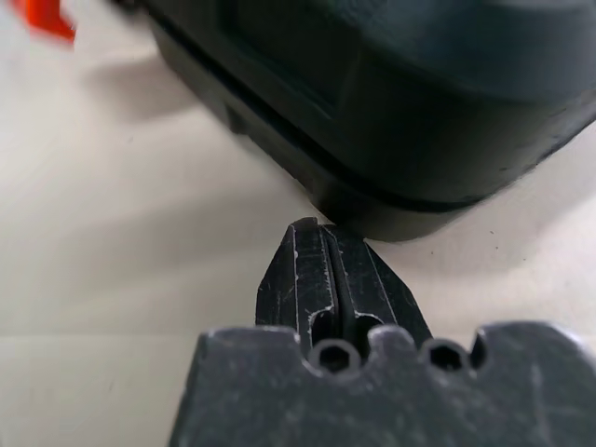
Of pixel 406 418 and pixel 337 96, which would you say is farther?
pixel 337 96

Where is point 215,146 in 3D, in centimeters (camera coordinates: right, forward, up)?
(-2.7, 12.5, 2.5)

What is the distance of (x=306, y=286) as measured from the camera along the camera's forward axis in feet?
0.22

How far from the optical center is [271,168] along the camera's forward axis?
0.12 m

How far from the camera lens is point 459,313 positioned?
0.09 meters

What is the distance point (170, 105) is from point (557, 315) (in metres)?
0.14

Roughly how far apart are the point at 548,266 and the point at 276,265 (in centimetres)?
7.8

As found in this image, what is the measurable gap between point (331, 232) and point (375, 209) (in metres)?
0.01

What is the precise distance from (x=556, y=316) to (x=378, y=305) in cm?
6.2

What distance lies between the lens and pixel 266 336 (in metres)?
0.05

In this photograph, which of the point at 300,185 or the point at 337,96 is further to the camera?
the point at 300,185

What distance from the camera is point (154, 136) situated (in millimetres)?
127

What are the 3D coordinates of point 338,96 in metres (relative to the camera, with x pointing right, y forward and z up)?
(0.008, 0.069, 0.023)

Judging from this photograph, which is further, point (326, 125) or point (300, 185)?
point (300, 185)

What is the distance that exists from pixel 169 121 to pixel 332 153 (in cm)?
7.5

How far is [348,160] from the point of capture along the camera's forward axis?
7.9cm

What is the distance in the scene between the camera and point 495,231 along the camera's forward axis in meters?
0.10

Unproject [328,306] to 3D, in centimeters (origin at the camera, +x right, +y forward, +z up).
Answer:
(0.6, 6.3, -1.5)

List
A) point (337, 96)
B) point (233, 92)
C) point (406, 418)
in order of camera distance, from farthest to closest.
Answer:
point (233, 92) > point (337, 96) > point (406, 418)

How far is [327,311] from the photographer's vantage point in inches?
2.46

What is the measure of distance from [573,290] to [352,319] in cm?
7.3

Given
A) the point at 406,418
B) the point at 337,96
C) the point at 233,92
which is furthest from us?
the point at 233,92

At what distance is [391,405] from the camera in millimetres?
44
